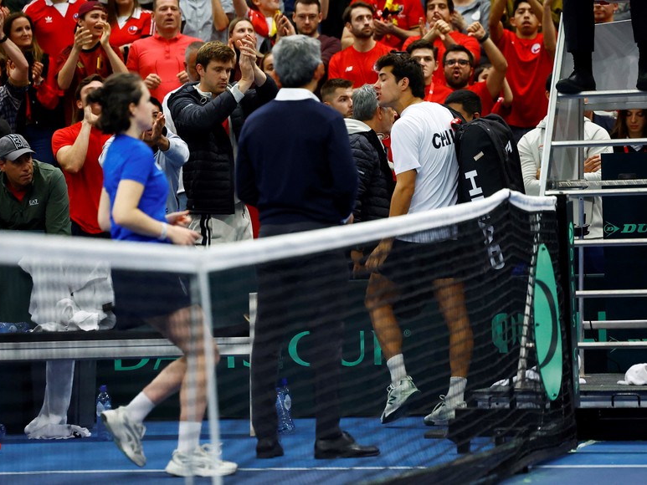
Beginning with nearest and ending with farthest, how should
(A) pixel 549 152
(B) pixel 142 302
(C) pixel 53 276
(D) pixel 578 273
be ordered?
1. (B) pixel 142 302
2. (C) pixel 53 276
3. (A) pixel 549 152
4. (D) pixel 578 273

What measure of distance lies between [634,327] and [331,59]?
10123mm

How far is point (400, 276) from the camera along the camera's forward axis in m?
12.0

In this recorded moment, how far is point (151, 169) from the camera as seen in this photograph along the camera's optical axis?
10834 millimetres

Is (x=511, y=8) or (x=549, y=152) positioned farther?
(x=511, y=8)

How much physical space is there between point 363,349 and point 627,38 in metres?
3.46

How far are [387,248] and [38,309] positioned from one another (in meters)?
5.78

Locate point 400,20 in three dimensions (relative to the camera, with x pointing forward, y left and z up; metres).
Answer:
(26.78, -0.92, 2.66)

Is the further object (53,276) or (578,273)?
(578,273)

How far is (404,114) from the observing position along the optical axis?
601 inches

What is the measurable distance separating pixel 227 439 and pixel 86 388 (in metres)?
5.30

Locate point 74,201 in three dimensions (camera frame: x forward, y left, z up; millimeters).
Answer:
(20500, 2274, 371)

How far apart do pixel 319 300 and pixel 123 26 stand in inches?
592

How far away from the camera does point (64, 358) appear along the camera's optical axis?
12.3m

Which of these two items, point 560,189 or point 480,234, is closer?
point 480,234

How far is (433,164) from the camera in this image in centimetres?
1532

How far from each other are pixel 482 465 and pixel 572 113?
6.89 metres

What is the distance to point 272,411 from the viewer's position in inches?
383

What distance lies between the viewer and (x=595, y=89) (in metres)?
16.8

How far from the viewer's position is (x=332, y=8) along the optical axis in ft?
92.0

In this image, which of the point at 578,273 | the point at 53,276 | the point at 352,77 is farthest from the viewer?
the point at 352,77

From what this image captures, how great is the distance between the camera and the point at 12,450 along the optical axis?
13051 mm

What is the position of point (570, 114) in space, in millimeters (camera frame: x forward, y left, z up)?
(17472, -1928, 997)
